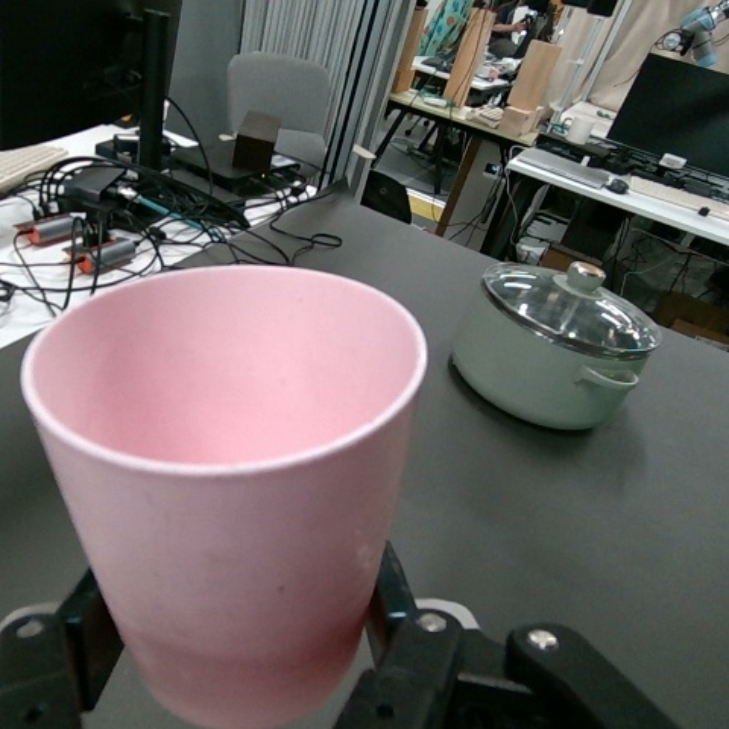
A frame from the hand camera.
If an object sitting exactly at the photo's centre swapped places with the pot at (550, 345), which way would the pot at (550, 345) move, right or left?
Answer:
left
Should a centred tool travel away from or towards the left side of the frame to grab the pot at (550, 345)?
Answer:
away from
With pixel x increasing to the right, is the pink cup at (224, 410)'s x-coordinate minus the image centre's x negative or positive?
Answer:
negative
